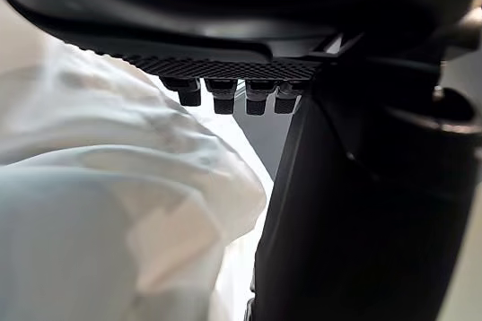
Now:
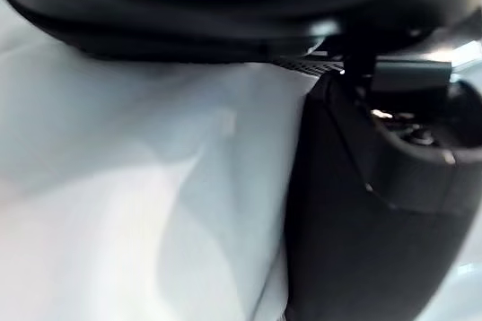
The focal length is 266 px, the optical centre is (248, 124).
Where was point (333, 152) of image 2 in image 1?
on the gripper
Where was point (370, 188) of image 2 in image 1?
on the gripper
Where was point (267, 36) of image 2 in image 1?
on the gripper
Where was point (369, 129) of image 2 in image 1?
on the gripper
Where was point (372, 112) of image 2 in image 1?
moved
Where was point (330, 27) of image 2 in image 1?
moved
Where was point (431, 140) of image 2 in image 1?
on the gripper
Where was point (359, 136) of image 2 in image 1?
on the gripper
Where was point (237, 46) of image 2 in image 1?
on the gripper
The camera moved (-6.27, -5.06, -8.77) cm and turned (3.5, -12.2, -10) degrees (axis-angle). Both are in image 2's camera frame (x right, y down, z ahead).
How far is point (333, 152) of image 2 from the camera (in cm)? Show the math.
In image 1: it moves with the camera, so can't triangulate
Depth ~ 4.9 cm
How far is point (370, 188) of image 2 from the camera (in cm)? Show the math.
In image 1: it moves with the camera, so can't triangulate
Depth ~ 4.5 cm
